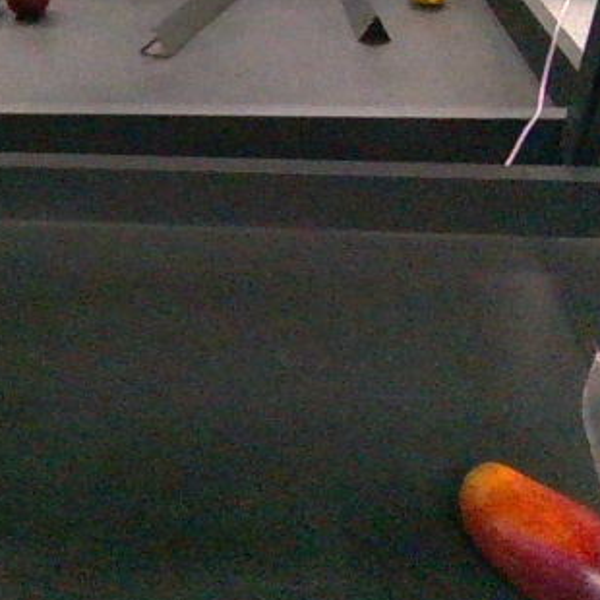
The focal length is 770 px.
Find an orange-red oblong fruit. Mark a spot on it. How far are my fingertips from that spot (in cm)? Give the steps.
Where the fingertips would meet: pixel (264, 377), depth ≈ 10.0 cm
Orange-red oblong fruit: pixel (550, 546), depth ≈ 46.2 cm
Ahead = object depth − fingertip depth = 46.2 − 10.0 = 36.2 cm
Right of the fingertips ≈ 20.2 cm
Down from the fingertips ≈ 18.4 cm
Straight-line distance = √(ahead² + right² + down²) = √(36.2² + 20.2² + 18.4²) = 45.4 cm
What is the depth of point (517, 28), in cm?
116.5
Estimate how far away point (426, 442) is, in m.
0.581
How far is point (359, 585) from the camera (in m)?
0.488
